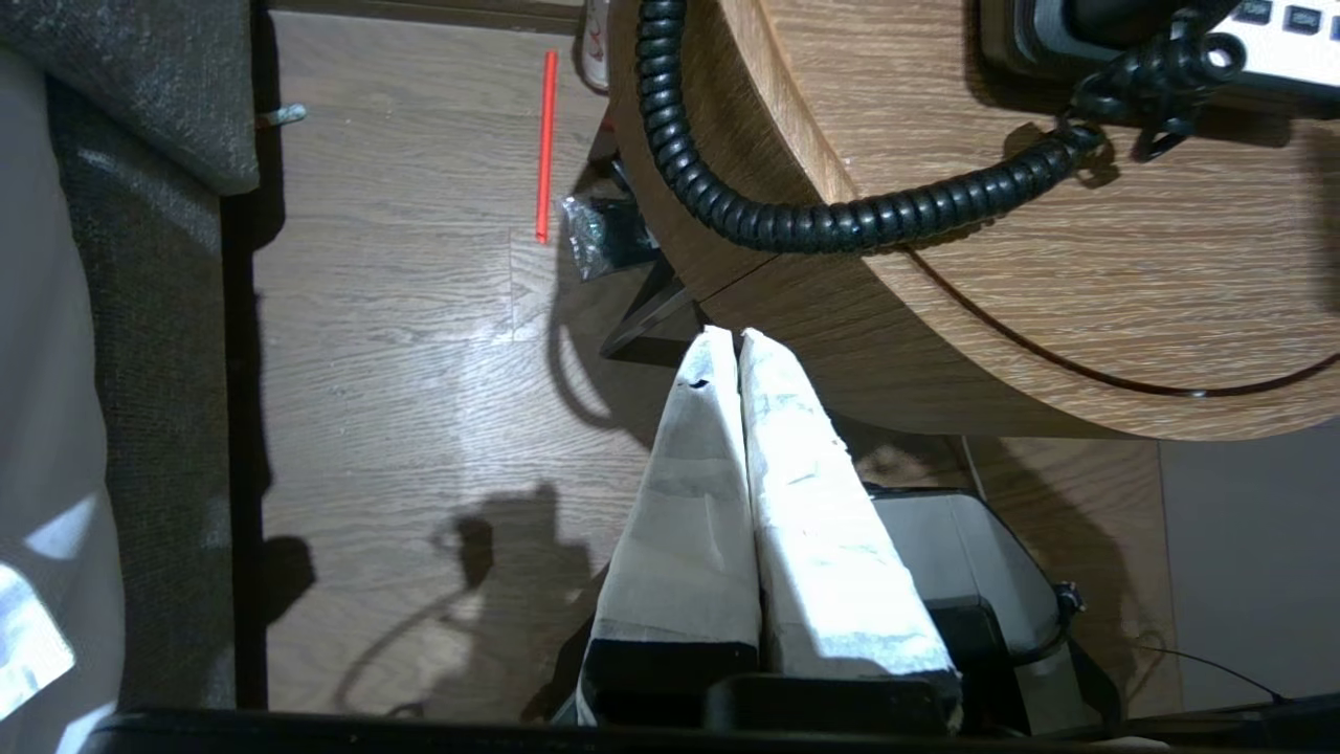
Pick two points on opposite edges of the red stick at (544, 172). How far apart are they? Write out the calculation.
Real span ≈ 24.2 cm
Opposite edges: (540, 242), (552, 50)
Apparent span = √((552 − 540)² + (242 − 50)²) = 192 px
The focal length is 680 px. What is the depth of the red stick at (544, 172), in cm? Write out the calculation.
Depth = focal length × real span ÷ apparent span = 680 × 24.2 ÷ 192 = 85.7 cm
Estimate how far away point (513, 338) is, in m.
0.781
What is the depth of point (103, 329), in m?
0.410
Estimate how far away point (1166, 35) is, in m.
0.200
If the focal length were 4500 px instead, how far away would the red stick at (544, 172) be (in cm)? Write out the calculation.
Depth = focal length × real span ÷ apparent span = 4500 × 24.2 ÷ 192 = 567.2 cm
